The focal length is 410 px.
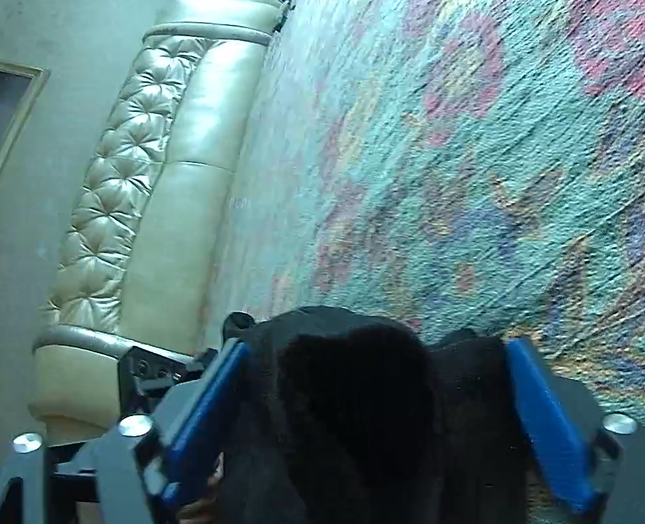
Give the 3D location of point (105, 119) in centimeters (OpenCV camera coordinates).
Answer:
(-93.9, -57.3, 149.5)

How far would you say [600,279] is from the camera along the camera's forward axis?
0.305 ft

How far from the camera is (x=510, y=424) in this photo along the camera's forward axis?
0.100 m

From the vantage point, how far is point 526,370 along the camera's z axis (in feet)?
0.303

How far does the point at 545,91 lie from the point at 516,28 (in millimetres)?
43

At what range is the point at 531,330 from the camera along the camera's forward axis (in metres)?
0.114

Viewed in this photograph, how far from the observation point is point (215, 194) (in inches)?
49.85

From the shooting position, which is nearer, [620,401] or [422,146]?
[620,401]

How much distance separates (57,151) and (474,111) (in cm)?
177.6

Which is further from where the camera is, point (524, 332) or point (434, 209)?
point (434, 209)

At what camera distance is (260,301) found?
20.42 inches

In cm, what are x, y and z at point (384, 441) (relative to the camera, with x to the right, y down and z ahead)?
(1.5, 4.6, 9.8)

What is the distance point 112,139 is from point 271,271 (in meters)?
1.192

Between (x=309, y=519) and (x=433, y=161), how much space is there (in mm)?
160

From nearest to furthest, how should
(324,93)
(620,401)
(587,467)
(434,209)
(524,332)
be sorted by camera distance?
(587,467) < (620,401) < (524,332) < (434,209) < (324,93)

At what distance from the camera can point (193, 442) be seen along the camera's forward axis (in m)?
0.080

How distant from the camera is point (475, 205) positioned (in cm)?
15.1

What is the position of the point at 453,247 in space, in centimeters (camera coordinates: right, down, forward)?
(5.3, -0.6, 16.2)

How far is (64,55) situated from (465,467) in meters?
2.170

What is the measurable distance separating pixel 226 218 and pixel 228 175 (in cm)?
17.6

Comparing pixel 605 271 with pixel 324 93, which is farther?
pixel 324 93

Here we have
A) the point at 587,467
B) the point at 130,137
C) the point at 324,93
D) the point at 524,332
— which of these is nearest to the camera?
the point at 587,467

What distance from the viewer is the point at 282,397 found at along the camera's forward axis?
98mm
